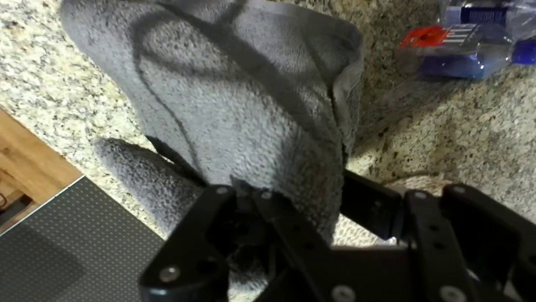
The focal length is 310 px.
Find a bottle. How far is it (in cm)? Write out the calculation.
Position in the image: (464, 50)
Opposite edges: (467, 24), (467, 78)
Apparent size = 78 - 24 = 54 px
True size ~ 7.4 cm
Depth = focal length * true size / apparent size = 310 * 7.4 / 54 = 42.5 cm
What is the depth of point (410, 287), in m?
0.080
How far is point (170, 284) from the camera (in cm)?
8.0
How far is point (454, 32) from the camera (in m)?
0.433
